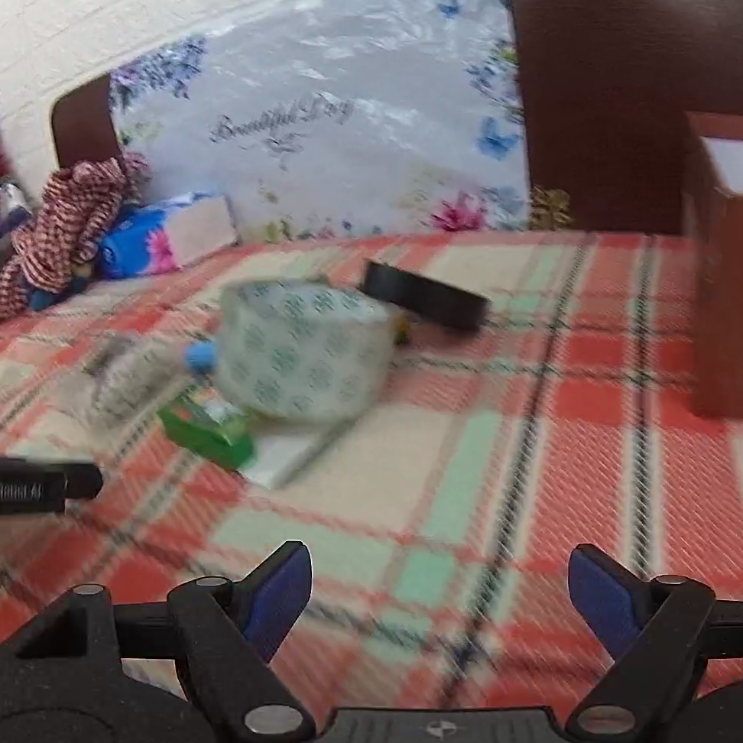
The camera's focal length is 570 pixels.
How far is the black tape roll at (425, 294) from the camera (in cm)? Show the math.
True size ≈ 7.1 cm
Edge pixels: (363, 278), (485, 319)
Apparent size = sqrt((485 - 363)^2 + (319 - 278)^2) = 129 px
Depth = focal length * true size / apparent size = 570 * 7.1 / 129 = 31.4 cm
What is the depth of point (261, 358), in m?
0.235
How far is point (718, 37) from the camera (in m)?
0.333
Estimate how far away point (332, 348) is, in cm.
23.7
